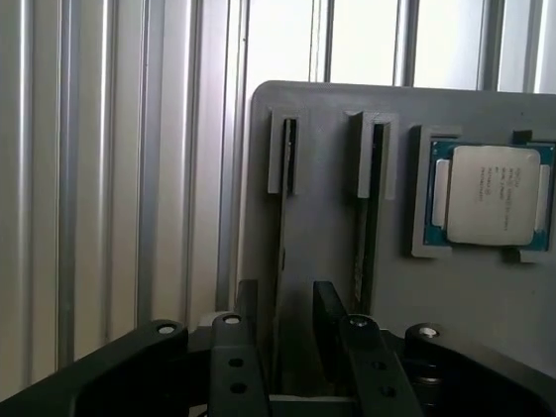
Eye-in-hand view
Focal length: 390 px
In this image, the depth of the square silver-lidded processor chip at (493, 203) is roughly 0.166 meters.
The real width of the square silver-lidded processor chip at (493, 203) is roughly 0.038 meters.
